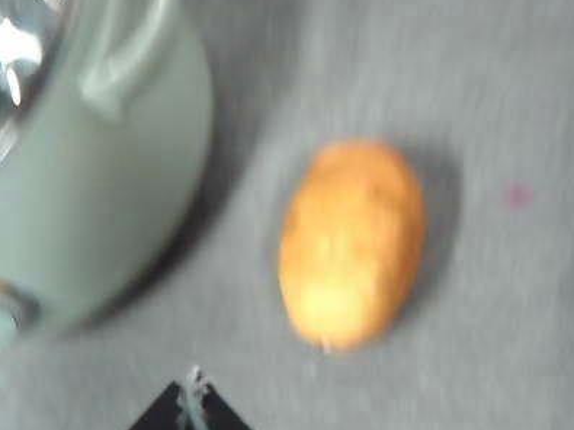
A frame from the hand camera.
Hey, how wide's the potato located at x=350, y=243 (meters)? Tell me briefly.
The width of the potato located at x=350, y=243 is 0.059 meters.
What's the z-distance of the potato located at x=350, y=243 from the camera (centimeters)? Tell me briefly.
Seen from the camera, the potato located at x=350, y=243 lies at a depth of 26.1 centimeters.
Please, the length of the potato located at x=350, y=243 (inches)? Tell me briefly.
The physical length of the potato located at x=350, y=243 comes to roughly 3.7 inches.
